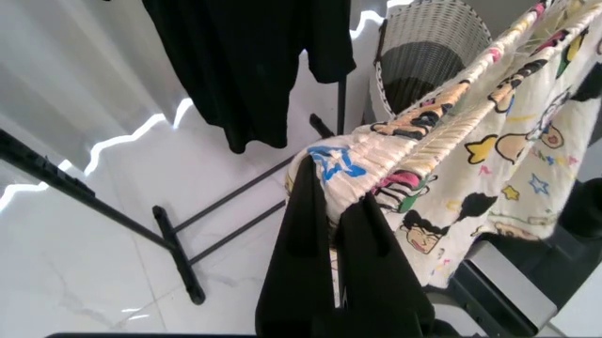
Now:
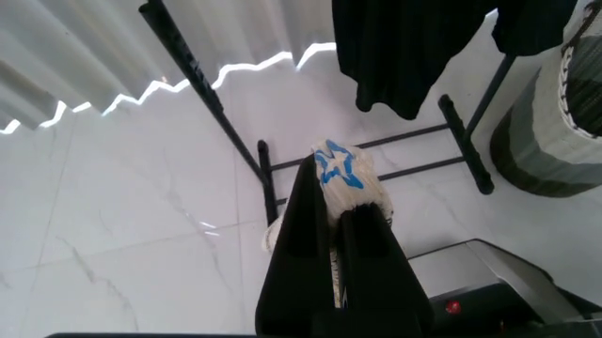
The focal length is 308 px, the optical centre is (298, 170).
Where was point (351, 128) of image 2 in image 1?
[240, 167]
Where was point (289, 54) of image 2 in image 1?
[161, 116]
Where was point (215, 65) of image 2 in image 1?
[83, 147]
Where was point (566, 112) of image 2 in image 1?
[389, 110]
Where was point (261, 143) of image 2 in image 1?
[156, 209]
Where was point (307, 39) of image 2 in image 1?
[175, 97]
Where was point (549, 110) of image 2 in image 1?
[381, 110]
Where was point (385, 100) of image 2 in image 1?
[256, 137]
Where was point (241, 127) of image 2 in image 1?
[131, 200]
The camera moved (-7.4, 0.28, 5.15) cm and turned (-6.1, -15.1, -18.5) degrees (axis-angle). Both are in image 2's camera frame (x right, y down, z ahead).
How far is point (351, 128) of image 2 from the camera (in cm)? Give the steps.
Same point in image 1: (240, 167)
Lens distortion: small
With the camera's turn undone = (240, 167) rotated by (6.1, 15.1, 18.5) degrees = (330, 129)
Parallax in x = 330 - 351 = -21 px
Pixels from centre = 330 - 298 = 32 px
Depth = (focal length * move right - pixels from centre * move ahead) / parallax = (308 * (-7.4) - 32 * 5.15) / (-21) = (-2279.2 - 164.8) / (-21) = -2444 / (-21) = 116.4 cm
